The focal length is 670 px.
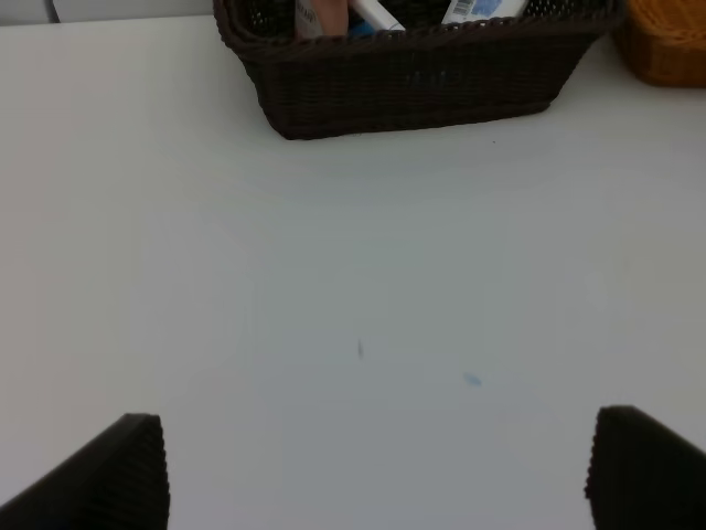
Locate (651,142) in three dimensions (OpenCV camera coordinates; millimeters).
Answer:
(222, -96, 513)

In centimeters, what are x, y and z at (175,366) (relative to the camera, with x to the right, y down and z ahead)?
(-10.4, 5.5, 38.0)

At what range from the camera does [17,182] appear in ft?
1.530

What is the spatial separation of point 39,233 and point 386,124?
25.2cm

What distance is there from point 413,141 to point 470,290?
0.143 meters

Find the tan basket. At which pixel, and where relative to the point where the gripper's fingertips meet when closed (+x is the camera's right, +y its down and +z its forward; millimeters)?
(667,50), offset (234, -198, 396)

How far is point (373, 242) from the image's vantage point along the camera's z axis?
44.1 centimetres

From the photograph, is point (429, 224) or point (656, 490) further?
point (429, 224)

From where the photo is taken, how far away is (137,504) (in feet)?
0.356

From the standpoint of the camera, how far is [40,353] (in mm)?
382

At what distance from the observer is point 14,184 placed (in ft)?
1.524

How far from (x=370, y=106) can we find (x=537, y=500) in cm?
28.6

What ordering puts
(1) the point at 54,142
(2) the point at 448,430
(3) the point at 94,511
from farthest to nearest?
1. (1) the point at 54,142
2. (2) the point at 448,430
3. (3) the point at 94,511

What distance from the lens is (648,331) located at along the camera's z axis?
403 millimetres

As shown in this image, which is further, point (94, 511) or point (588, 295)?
point (588, 295)

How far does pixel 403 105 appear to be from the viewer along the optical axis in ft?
1.597

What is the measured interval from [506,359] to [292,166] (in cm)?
20.9

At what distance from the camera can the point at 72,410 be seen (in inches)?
14.23

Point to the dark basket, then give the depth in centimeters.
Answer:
(419, 83), 46.8 centimeters
